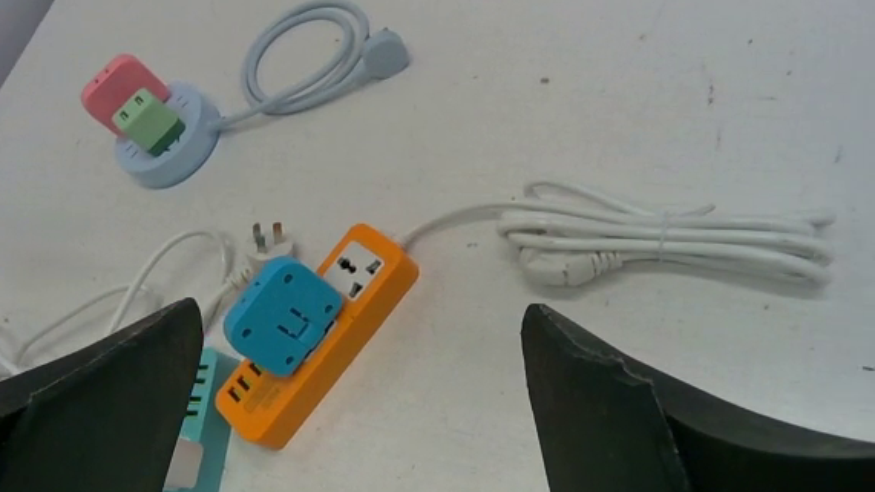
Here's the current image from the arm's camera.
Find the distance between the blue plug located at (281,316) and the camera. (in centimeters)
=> Approx. 36.1 cm
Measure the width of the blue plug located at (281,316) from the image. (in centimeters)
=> Approx. 6.0 cm
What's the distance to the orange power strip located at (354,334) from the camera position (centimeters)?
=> Approx. 39.2 cm
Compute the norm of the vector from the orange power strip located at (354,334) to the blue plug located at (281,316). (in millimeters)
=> Approx. 55 mm
